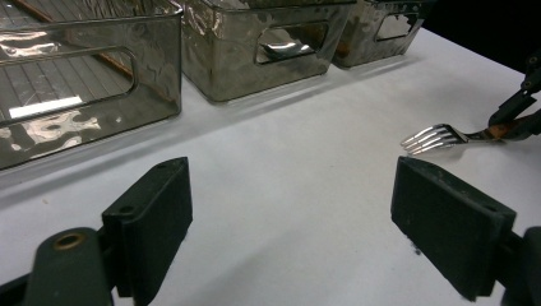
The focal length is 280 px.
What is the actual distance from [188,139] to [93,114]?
0.059m

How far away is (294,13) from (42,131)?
7.16 inches

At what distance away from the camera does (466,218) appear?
68 millimetres

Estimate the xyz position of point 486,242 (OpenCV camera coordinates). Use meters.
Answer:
(0.050, 0.021, 0.063)

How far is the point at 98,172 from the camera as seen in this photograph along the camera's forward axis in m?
0.161

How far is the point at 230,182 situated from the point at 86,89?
134mm

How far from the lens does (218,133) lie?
0.206m

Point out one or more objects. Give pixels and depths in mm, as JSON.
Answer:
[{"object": "fork", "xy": [440, 135], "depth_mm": 253}]

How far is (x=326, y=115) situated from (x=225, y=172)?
0.384 ft

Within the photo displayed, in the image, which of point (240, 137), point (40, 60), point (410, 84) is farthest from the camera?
point (410, 84)

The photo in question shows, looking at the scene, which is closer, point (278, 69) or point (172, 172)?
point (172, 172)

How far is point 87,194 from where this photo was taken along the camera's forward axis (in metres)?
0.150

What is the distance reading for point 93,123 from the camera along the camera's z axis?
0.165 m

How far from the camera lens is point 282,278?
13.9 centimetres

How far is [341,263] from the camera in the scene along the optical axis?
0.151m

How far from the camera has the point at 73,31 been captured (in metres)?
0.127

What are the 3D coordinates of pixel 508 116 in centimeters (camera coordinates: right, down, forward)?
(23.1, -3.5, 26.4)

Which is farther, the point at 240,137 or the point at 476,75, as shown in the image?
the point at 476,75
